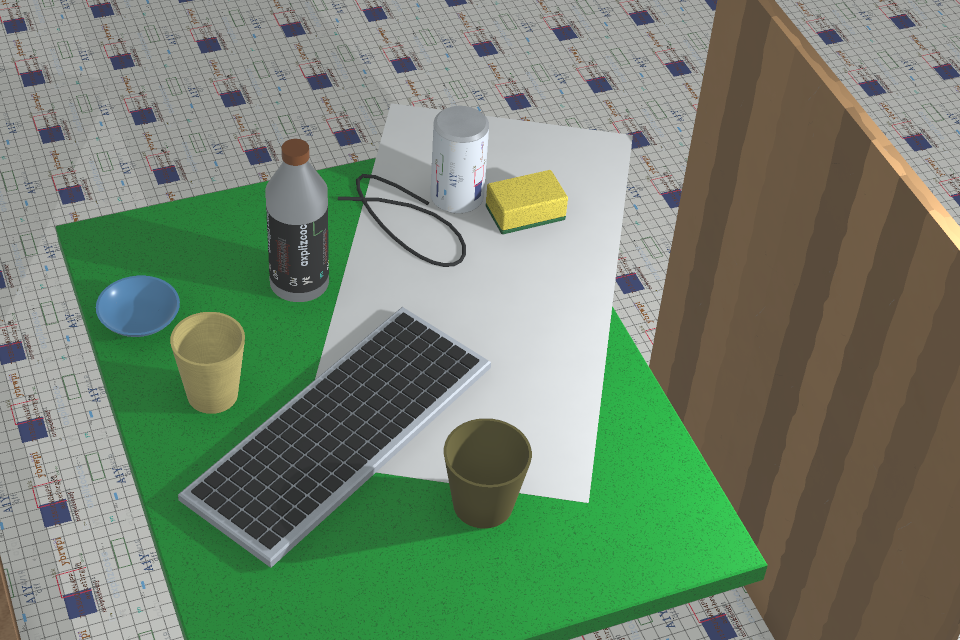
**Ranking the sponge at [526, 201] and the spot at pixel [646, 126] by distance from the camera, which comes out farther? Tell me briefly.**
The spot at pixel [646, 126] sits farther back.

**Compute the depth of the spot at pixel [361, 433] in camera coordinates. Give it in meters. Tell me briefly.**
Depth: 1.85 m.

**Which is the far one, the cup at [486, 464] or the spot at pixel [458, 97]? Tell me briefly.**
I think the spot at pixel [458, 97].

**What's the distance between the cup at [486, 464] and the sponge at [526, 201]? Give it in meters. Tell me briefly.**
Approximately 0.40 m.

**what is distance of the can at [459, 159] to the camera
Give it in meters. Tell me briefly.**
Its depth is about 2.05 m.

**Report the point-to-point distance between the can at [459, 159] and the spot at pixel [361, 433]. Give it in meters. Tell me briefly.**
0.38 m or so.

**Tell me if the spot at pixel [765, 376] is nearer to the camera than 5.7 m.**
yes

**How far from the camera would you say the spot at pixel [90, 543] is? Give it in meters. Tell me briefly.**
About 2.57 m from the camera.

